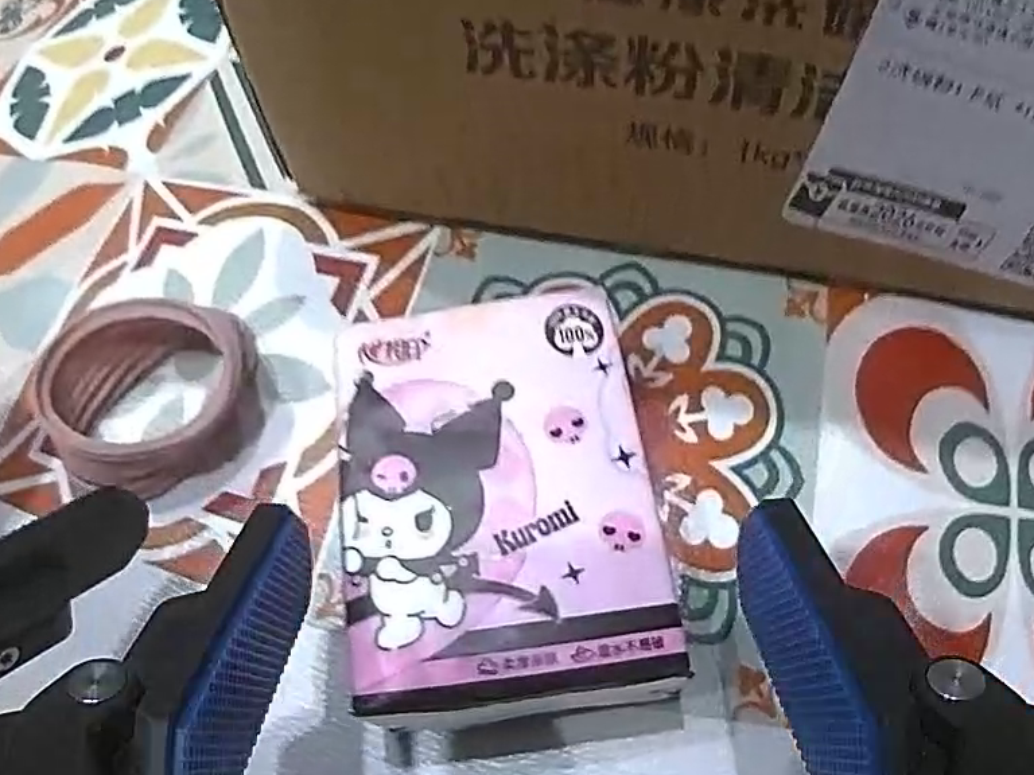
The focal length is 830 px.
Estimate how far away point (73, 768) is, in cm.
6.1
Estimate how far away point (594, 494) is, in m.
0.127
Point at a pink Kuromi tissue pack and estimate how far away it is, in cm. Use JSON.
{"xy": [497, 520], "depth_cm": 12.5}
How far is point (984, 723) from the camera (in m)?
0.067
